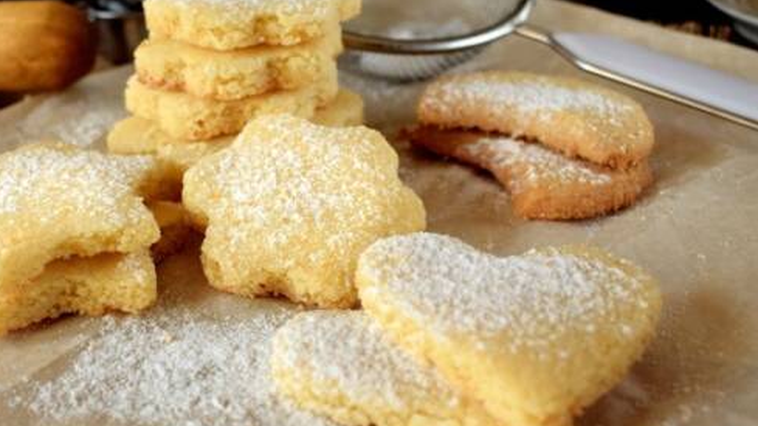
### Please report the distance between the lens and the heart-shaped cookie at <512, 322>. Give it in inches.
11.4

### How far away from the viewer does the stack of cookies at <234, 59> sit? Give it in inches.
14.4

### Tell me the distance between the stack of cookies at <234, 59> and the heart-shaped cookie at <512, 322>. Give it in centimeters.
11.0

